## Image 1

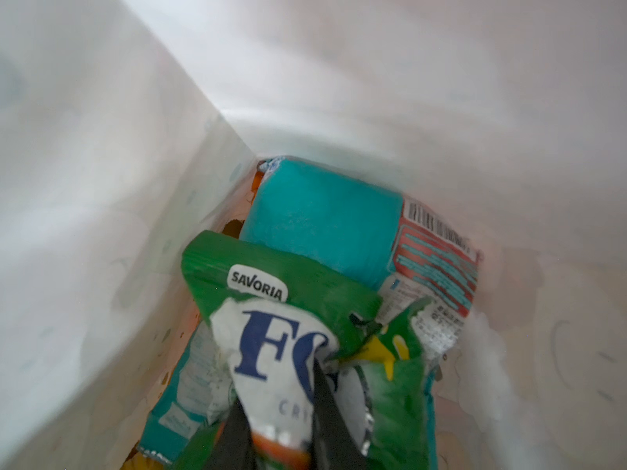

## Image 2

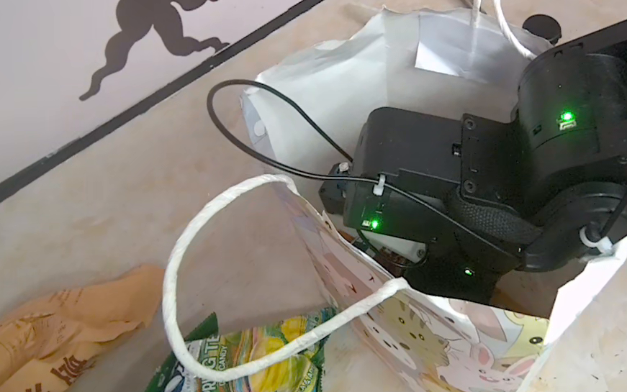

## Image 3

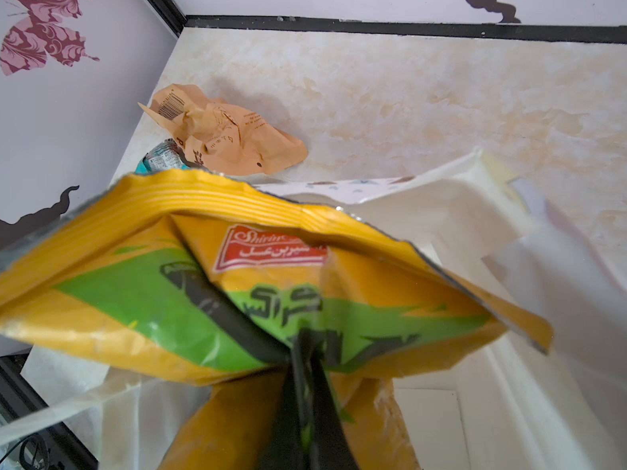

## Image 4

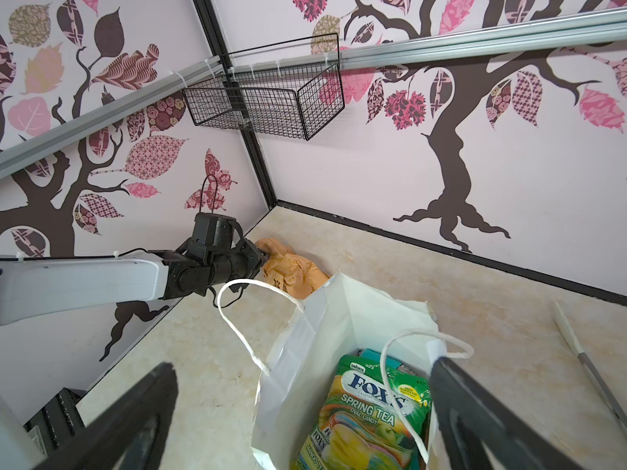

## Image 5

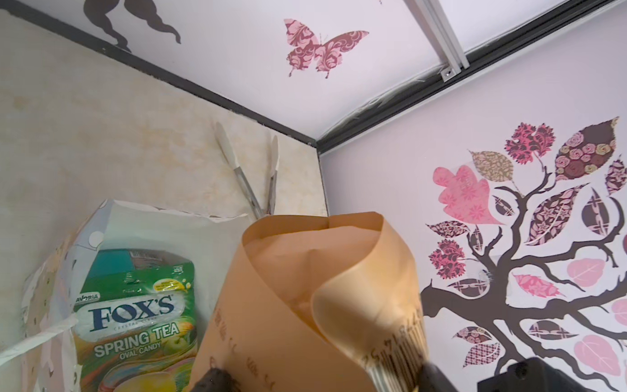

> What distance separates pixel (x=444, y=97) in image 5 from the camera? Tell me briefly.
Close to 76.0 cm.
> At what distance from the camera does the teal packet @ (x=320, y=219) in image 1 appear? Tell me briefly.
The depth is 11.4 cm.
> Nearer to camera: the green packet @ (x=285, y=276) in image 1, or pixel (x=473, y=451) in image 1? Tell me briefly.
The green packet @ (x=285, y=276) in image 1, it seems.
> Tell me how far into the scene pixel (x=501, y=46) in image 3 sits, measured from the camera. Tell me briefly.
About 34.7 cm from the camera.
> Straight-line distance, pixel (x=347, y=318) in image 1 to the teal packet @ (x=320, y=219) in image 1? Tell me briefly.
About 4.0 cm apart.
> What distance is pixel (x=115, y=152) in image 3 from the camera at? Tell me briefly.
Looks like 56.5 cm.
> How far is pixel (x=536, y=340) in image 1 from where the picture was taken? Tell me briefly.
10.2 cm, roughly.
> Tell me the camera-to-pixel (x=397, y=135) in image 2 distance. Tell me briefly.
It's roughly 24.2 cm from the lens.
